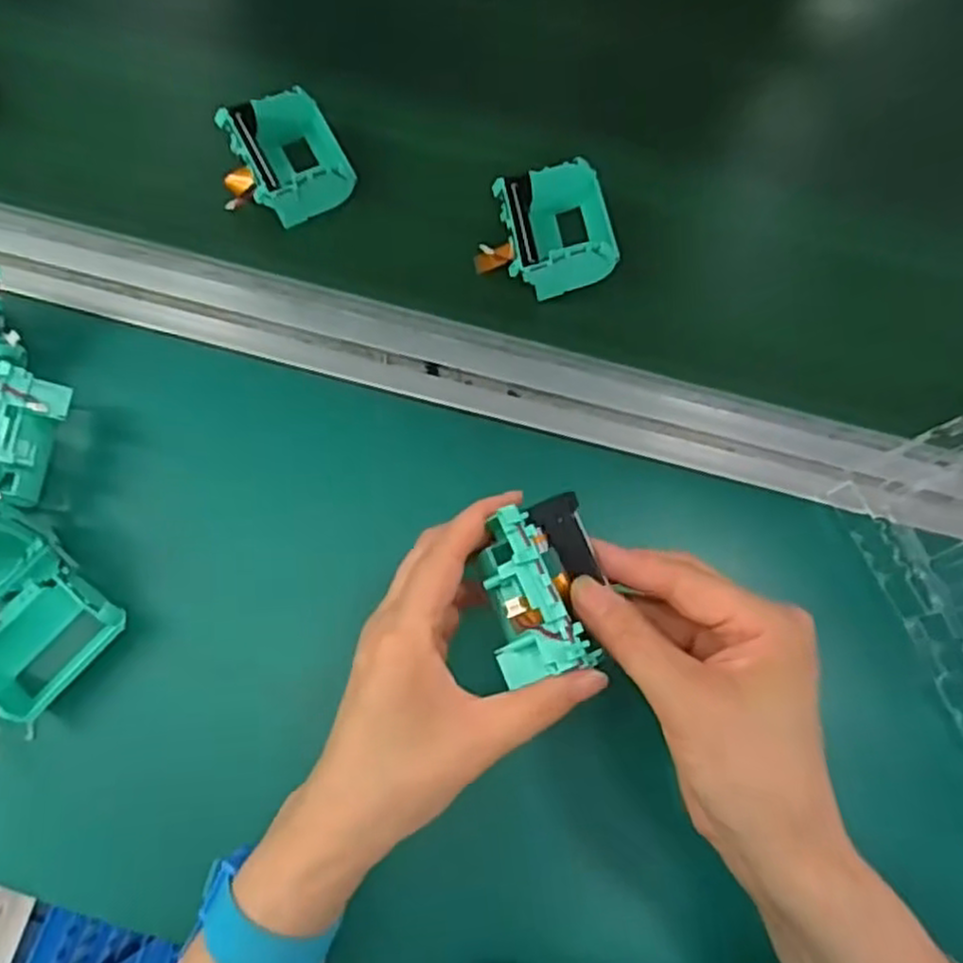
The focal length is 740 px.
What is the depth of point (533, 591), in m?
0.29
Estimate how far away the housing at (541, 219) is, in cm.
44.3
